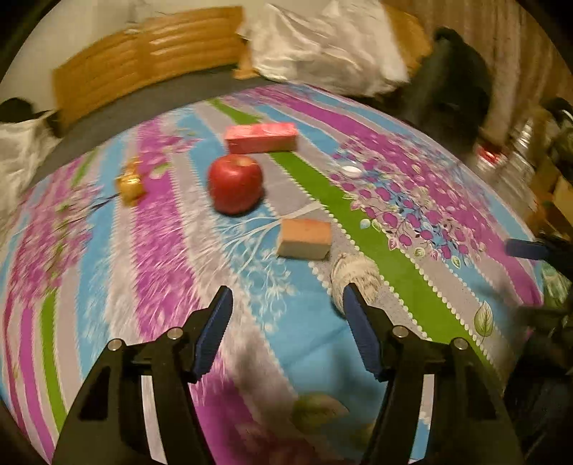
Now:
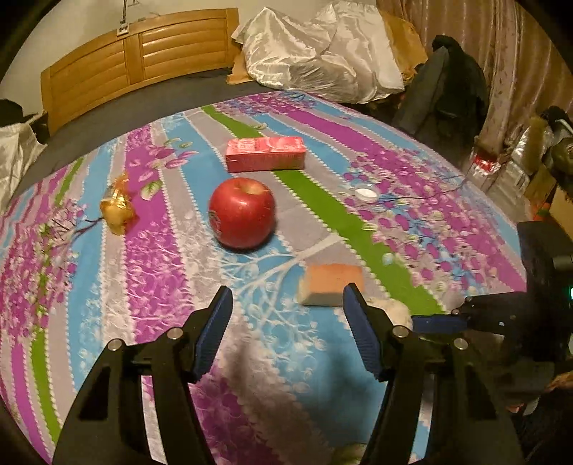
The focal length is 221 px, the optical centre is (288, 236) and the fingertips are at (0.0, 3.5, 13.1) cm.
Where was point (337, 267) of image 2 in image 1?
[309, 222]
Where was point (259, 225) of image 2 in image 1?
[248, 192]
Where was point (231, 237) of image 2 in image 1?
[224, 203]
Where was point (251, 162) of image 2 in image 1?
[249, 145]
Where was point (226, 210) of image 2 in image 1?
[219, 179]
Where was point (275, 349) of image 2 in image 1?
[250, 291]
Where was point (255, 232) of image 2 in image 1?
[245, 198]
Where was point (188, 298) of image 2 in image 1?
[184, 250]
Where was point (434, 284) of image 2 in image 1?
[412, 249]
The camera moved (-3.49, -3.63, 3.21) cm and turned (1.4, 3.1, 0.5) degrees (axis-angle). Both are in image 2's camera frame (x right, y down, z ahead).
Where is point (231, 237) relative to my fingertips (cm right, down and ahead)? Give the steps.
In image 1: (224, 203)
Lens distortion: too large to triangulate
Estimated depth ≈ 22.3 cm
Right of the camera = (x − centre x) × depth / focal length = (231 − 288) × 22.3 / 221 = -5.8 cm
Down from the camera = (y − centre y) × depth / focal length = (237 − 236) × 22.3 / 221 = 0.1 cm
Offset = (right, down, depth) − fingertips = (-5.8, 0.1, 22.3) − (0.0, 3.5, 13.1) = (-5.8, -3.4, 9.2) cm
Between the fingers? no
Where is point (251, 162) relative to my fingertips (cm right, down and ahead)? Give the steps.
In image 1: (249, 145)
Lens distortion: too large to triangulate
Estimated depth ≈ 33.7 cm
Right of the camera ≈ -5.9 cm
Down from the camera ≈ -11.9 cm
Offset = (right, down, depth) − fingertips = (-5.9, -11.9, 33.7) − (0.0, 3.5, 13.1) = (-5.9, -15.4, 20.6) cm
Between the fingers? no
